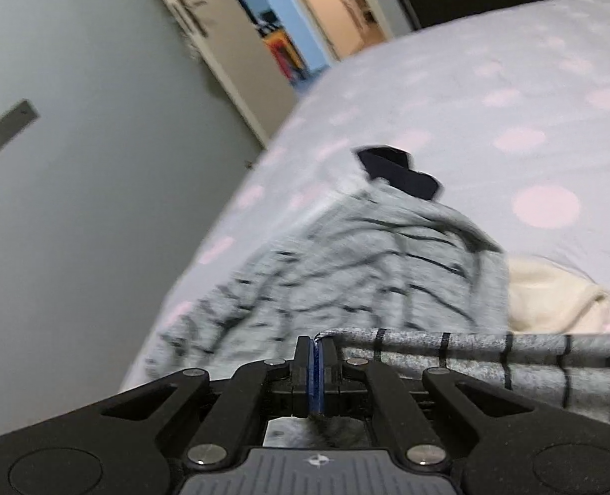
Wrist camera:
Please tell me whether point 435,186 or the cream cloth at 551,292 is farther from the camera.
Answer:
point 435,186
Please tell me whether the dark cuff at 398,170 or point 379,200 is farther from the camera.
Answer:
dark cuff at 398,170
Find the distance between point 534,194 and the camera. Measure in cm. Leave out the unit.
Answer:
33.8
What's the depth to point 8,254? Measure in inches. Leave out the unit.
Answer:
37.6
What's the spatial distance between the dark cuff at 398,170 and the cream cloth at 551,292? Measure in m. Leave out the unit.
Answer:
0.199
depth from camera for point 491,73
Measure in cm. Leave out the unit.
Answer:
60.0
